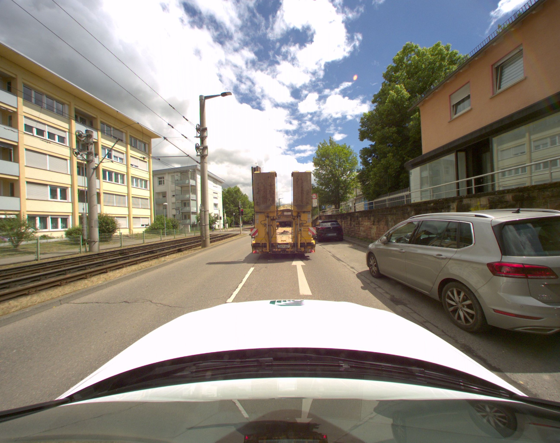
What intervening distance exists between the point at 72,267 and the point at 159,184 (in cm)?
4540

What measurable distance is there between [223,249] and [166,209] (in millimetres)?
44172

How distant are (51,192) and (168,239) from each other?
1038 cm

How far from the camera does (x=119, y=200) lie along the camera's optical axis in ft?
83.0

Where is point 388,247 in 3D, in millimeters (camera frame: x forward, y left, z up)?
(4683, -2336, -604)

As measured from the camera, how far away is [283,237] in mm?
9159

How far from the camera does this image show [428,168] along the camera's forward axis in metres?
12.0

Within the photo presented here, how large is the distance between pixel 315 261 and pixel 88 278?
7701 millimetres

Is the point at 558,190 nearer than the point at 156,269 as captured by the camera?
Yes

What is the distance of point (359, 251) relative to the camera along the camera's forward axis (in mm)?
9921

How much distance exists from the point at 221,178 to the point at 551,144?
2134 inches

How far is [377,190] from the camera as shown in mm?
17191

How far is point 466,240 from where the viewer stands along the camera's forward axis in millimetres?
2824

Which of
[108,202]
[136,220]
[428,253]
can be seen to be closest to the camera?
[428,253]

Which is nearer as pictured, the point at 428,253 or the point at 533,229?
the point at 533,229

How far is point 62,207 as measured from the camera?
759 inches

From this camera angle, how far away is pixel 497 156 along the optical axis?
794cm

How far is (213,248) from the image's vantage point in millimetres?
12177

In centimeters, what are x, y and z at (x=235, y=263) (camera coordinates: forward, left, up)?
(787, 181, -159)

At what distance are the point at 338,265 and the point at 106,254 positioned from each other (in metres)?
14.0

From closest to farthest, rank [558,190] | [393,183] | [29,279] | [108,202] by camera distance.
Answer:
[558,190] < [29,279] < [393,183] < [108,202]

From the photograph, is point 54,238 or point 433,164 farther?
point 54,238

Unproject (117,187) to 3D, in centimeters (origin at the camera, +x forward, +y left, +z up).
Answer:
(2498, 1985, 380)
